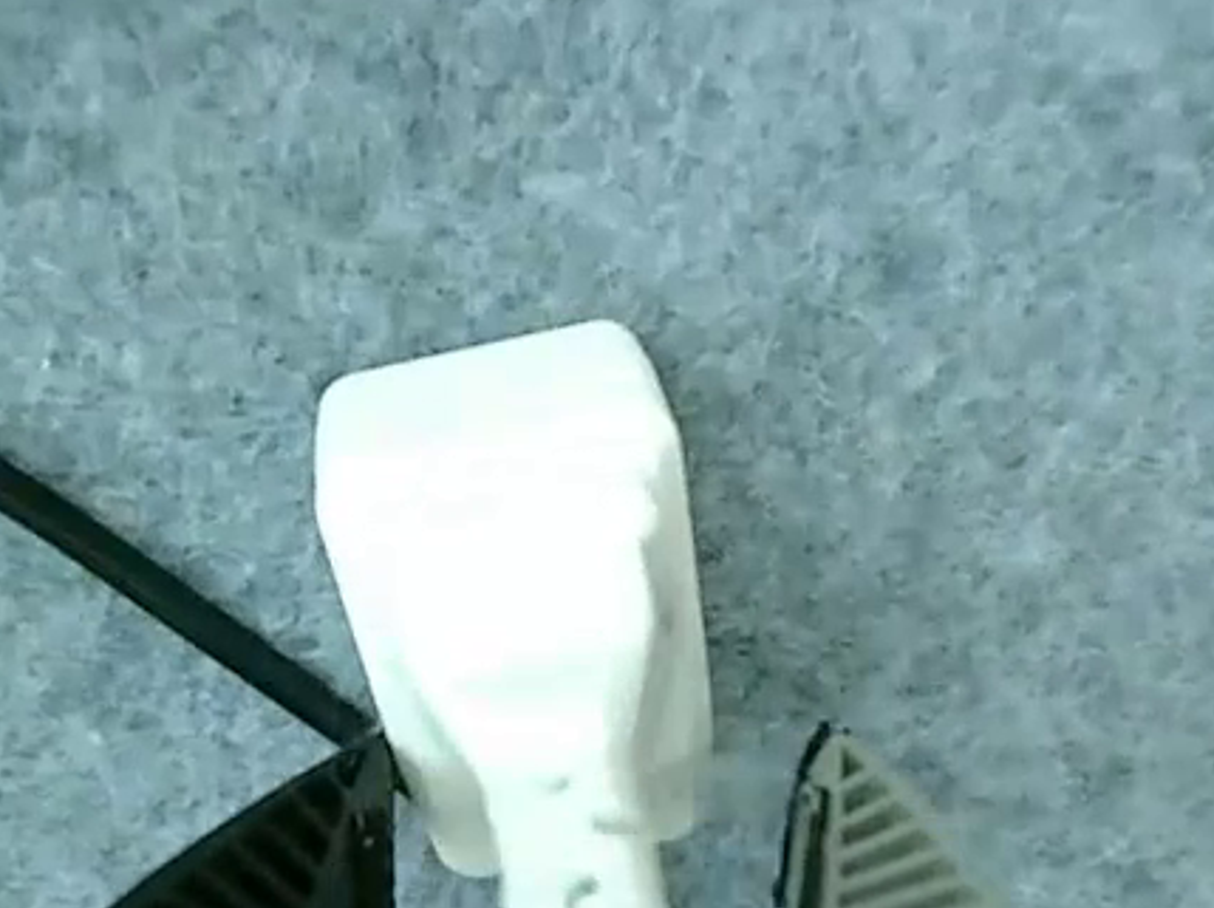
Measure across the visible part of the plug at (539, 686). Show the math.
Physical size ~ 3.1 cm
Opposite edges: (382, 721), (703, 651)
Size in the image = sqrt((703 - 382)**2 + (721 - 651)**2) = 329 px
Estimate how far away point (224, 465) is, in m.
0.121
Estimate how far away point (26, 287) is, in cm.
11.2
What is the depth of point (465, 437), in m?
0.109
